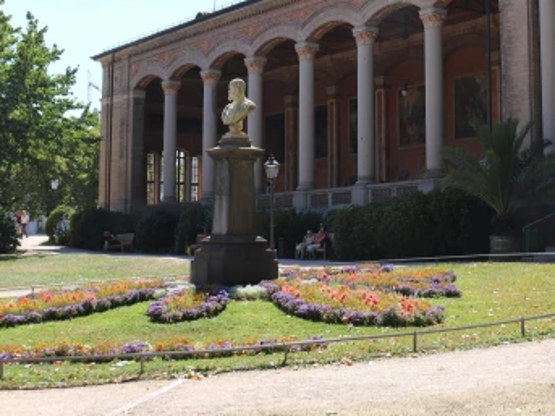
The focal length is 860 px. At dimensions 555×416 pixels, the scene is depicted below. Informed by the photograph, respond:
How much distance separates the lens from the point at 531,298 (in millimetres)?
13115

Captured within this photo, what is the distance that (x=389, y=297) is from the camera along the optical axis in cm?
1320

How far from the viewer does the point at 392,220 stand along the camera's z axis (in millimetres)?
25247

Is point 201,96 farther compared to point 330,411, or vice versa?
point 201,96

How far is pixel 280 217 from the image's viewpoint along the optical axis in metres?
30.3

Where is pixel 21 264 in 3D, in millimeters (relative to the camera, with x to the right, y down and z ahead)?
(-8762, 1902, 31085)

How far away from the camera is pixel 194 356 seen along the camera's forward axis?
10.1 m

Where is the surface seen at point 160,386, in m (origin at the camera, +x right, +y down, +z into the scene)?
(-1.14, 1.76, 8.91)

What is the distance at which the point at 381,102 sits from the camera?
39754 millimetres

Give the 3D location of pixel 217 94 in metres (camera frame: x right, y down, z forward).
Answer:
(-3.08, -5.93, 45.24)

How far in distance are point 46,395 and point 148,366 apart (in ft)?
4.63

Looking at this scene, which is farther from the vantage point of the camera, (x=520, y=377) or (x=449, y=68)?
(x=449, y=68)

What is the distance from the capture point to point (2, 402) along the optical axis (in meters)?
8.67

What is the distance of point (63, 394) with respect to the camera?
349 inches

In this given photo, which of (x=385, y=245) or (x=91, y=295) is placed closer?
(x=91, y=295)

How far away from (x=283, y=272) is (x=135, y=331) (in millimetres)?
7110

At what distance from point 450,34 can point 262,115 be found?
12510 mm

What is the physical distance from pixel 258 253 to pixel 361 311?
397cm

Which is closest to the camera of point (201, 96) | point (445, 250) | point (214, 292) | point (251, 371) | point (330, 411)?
point (330, 411)

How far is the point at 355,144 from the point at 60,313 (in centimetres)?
2896

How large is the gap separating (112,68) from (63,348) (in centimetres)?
3808

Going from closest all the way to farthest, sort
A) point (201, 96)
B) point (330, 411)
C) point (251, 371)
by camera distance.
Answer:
1. point (330, 411)
2. point (251, 371)
3. point (201, 96)

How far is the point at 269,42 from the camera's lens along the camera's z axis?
37401 mm
